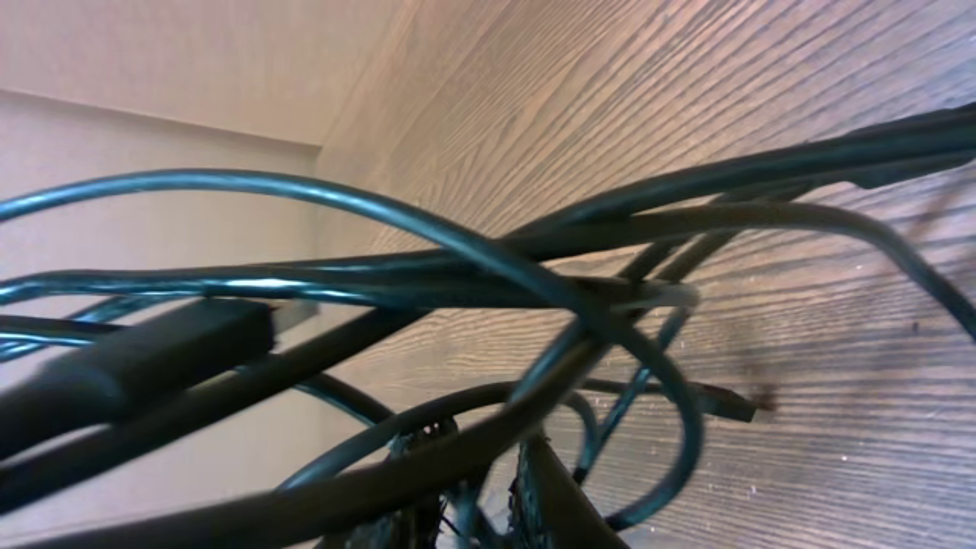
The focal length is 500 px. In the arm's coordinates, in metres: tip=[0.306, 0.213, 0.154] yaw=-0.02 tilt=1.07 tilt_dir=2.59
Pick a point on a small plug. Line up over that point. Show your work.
Small plug: at (738, 404)
Going straight down, the gripper lands at: (861, 376)
Offset right in the picture ≈ -0.045 m
Offset up in the picture ≈ -0.018 m
Picture right, in the arm's axes = (cos(yaw), sin(yaw)) = (cos(-0.02), sin(-0.02)) = (1.000, -0.020)
Picture up, in the arm's axes = (-sin(yaw), cos(yaw)) = (0.020, 1.000)
Move = offset right × picture right + offset up × picture up = -0.045 × (1.000, -0.020) + (-0.018) × (0.020, 1.000) = (-0.045, -0.017) m
New position = tip + move = (0.306, 0.213) + (-0.045, -0.017) = (0.261, 0.196) m
Distance to move = √((-0.045)² + (-0.017)²) = 0.048 m
Lined up to begin with (within 0.02 m)? 0.048 ≥ 0.02, so no
